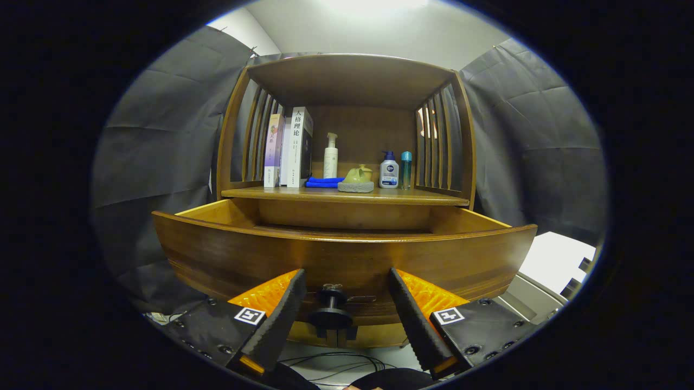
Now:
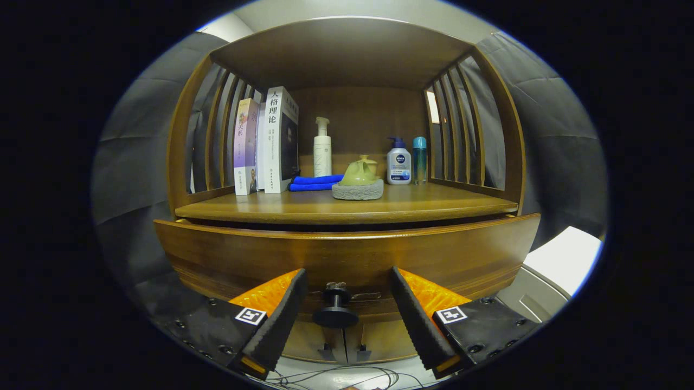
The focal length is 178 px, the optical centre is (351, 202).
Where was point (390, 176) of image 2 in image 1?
[381, 182]
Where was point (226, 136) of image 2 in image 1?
[258, 140]
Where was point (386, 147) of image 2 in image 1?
[380, 159]
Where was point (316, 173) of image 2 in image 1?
[325, 176]
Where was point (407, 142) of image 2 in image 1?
[396, 155]
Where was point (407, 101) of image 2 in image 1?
[400, 120]
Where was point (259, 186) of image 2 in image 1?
[282, 182]
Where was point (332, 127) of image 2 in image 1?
[339, 140]
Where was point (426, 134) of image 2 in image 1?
[414, 147]
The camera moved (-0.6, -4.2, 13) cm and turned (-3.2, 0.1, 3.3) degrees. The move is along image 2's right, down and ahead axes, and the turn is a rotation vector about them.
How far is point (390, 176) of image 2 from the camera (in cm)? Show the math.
In image 1: (381, 182)
Lens distortion: small
Corrected for the turn = (381, 182) rotated by (3.2, -0.1, -3.3) degrees = (379, 170)
Disparity in x = 379 − 390 = -11 px
Pixels from centre = 379 − 351 = 28 px
Depth = (focal length × move right − pixels from centre × move ahead) / disparity = (178 × (-0.6) − 28 × 13) / (-11) = (-106.8 − 364) / (-11) = -470.8 / (-11) = 42.8 cm
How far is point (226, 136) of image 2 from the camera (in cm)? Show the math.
In image 1: (258, 140)
Lens distortion: too large to triangulate
Depth by eye ≈ 30.1 cm
